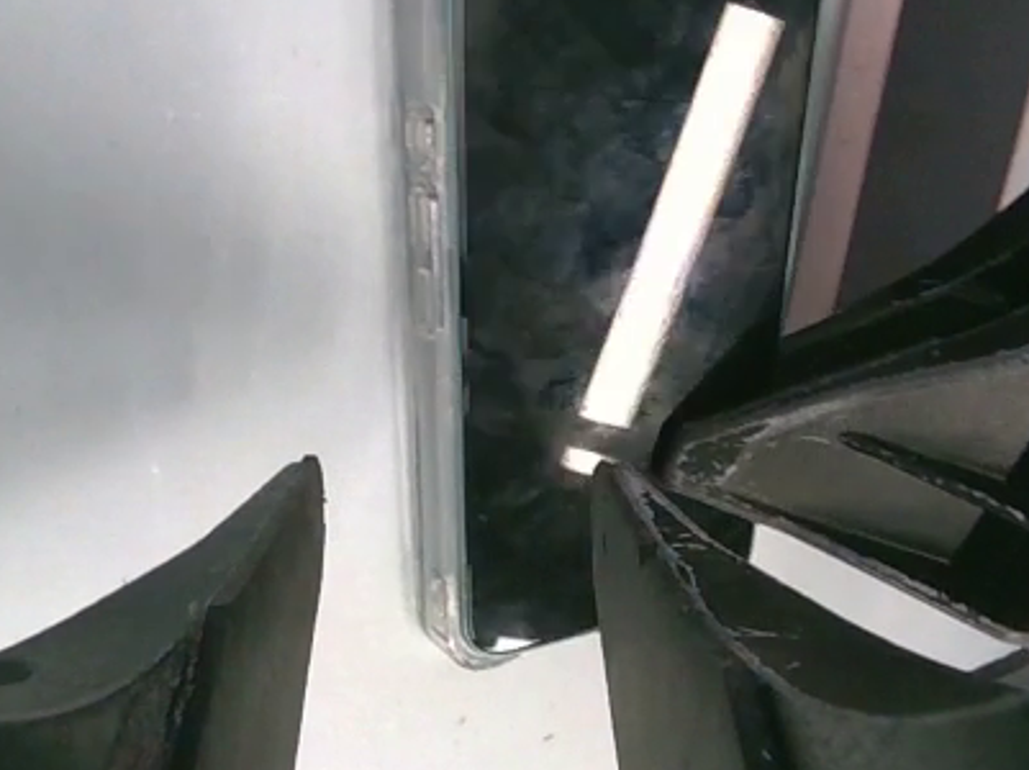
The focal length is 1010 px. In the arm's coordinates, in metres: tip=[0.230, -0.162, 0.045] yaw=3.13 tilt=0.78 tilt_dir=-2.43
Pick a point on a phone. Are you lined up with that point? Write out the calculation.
Phone: pixel (606, 52)
Where the gripper would land if lowered vertically: (331, 403)
Gap right in the picture ≈ 0.047 m
Gap up in the picture ≈ 0.058 m
Picture right, in the arm's axes = (cos(yaw), sin(yaw)) = (cos(3.13), sin(3.13)) = (-1.000, 0.012)
Picture up, in the arm's axes = (-sin(yaw), cos(yaw)) = (-0.012, -1.000)
Move = gap right * picture right + gap up * picture up = 0.047 * (-1.000, 0.012) + 0.058 * (-0.012, -1.000) = (-0.048, -0.057) m
Goal = tip + move = (0.230, -0.162) + (-0.048, -0.057) = (0.182, -0.219) m
Distance to move = sqrt((-0.048)^2 + (-0.057)^2) = 0.075 m
Lined up (within 0.02 m)? 0.075 >= 0.02, so no
